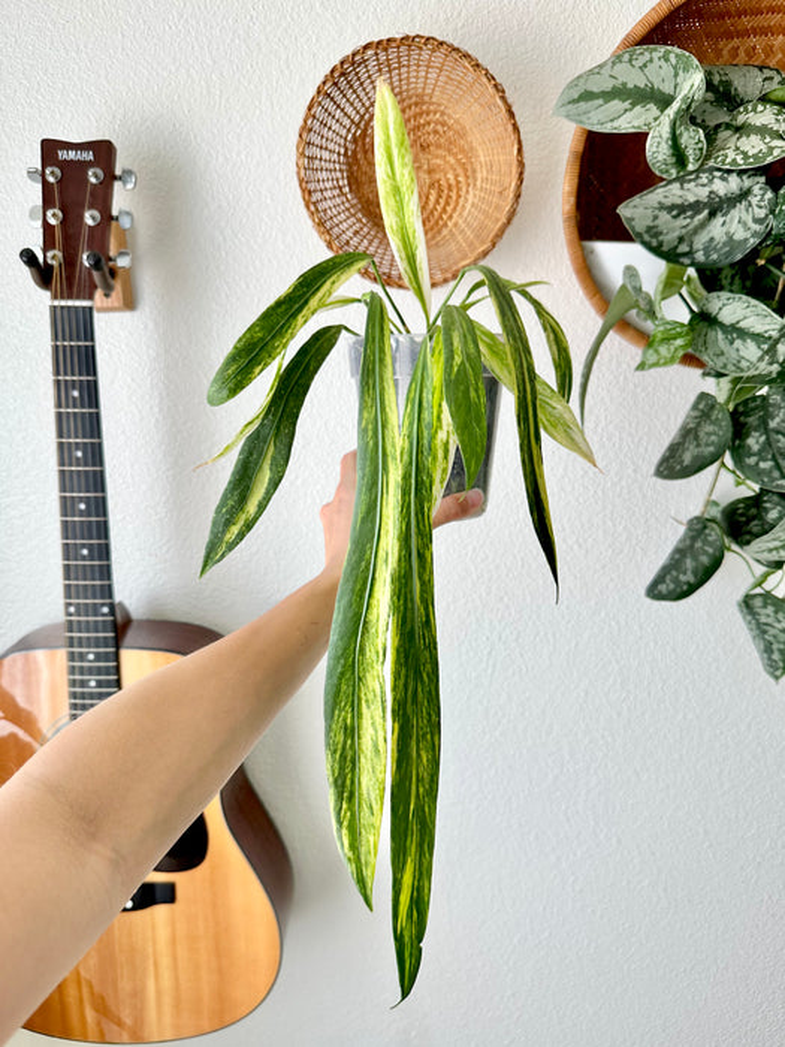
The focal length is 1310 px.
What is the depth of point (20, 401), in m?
1.535
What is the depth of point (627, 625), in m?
1.551
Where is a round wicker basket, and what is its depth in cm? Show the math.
Location: (438, 147)
Edges: (331, 69), (495, 243)
Apparent size = sqrt((495 - 331)^2 + (243 - 69)^2) = 239 px
Physical size ≈ 25.6 cm
Distance from the camera = focal length * physical size / apparent size = 1310 * 25.6 / 239 = 140.3 cm
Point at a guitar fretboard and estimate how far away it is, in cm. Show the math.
Location: (84, 510)
Edges: (69, 301), (93, 705)
Apparent size = sqrt((93 - 69)^2 + (705 - 301)^2) = 405 px
Physical size ≈ 44.1 cm
Distance from the camera = focal length * physical size / apparent size = 1310 * 44.1 / 405 = 142.6 cm
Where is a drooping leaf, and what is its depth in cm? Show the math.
Location: (413, 688)
Edges: (404, 993), (422, 352)
Apparent size = sqrt((422 - 404)^2 + (993 - 352)^2) = 641 px
Physical size ≈ 43.1 cm
Distance from the camera = focal length * physical size / apparent size = 1310 * 43.1 / 641 = 88.1 cm
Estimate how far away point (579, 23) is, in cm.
142.4
